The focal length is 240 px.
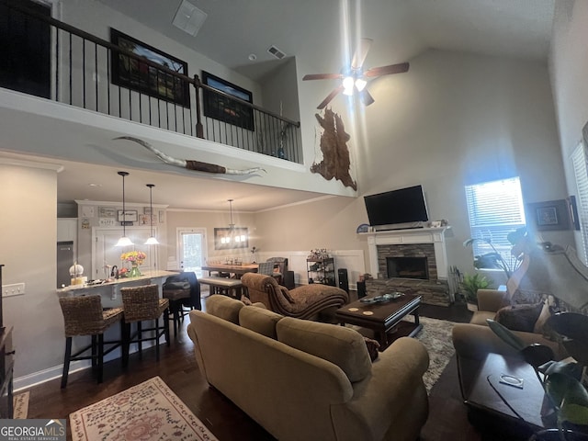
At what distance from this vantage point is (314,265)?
6883mm

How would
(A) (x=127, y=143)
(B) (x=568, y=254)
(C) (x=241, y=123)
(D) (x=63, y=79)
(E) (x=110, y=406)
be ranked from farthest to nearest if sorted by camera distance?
(C) (x=241, y=123)
(D) (x=63, y=79)
(A) (x=127, y=143)
(E) (x=110, y=406)
(B) (x=568, y=254)

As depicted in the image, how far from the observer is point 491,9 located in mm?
3158

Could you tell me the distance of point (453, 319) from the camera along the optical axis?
393cm

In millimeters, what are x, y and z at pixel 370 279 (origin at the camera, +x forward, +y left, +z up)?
(5707, -1823, -1408)

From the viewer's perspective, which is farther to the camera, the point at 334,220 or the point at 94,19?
the point at 334,220

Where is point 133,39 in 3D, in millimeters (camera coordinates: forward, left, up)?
(4324, 2887, 3267)

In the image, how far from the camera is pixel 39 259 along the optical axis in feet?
9.28

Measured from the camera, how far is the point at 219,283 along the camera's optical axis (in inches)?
216

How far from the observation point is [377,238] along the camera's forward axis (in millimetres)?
5887

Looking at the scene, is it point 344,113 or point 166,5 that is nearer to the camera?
point 166,5

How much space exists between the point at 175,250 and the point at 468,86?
810 cm

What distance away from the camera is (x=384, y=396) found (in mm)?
1351

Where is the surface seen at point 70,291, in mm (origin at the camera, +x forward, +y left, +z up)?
(2986, 2782, -885)

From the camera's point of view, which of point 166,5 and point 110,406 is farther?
point 166,5

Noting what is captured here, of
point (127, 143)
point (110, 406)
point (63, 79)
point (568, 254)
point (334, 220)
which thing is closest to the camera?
point (568, 254)

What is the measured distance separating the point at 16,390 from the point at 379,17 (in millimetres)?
7567

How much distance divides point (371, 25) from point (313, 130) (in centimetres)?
221

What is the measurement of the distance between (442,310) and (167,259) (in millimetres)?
6740

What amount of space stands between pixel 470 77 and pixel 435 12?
1.58 m

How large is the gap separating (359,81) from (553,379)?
383 cm

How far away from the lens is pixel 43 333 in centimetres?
283

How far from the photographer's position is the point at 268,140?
6230 millimetres
